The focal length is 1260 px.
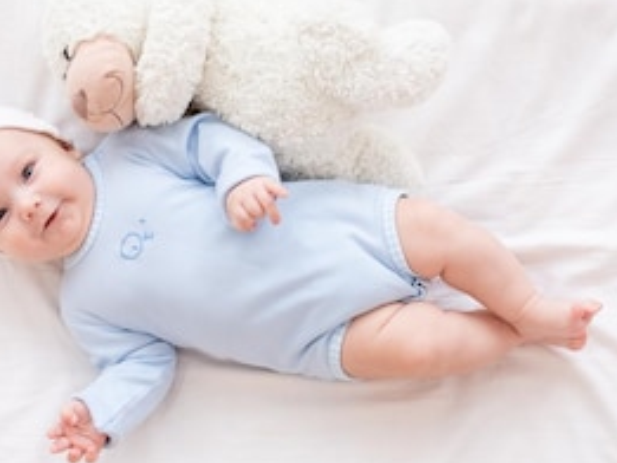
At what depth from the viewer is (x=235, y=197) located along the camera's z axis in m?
1.15

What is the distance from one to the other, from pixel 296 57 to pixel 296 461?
402mm

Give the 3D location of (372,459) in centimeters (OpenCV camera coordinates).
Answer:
(6, 23, 126)

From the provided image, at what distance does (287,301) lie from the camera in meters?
1.20

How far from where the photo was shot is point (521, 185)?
1.31m

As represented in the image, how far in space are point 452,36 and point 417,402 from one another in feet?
1.26

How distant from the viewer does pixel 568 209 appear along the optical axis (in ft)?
4.29

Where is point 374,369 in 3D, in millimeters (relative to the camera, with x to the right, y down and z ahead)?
(64, 134, 1222)

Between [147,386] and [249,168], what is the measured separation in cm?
24

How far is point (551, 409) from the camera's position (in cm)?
127

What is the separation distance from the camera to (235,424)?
1267 mm

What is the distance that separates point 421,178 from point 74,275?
0.36m

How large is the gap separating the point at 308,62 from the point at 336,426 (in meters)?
0.37

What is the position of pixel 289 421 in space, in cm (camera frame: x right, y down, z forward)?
(-2, 19, 127)

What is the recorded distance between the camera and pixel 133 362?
4.02 ft

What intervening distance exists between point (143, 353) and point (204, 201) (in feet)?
0.53

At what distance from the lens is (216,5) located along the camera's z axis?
1216 millimetres

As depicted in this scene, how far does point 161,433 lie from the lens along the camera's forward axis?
1.27 metres
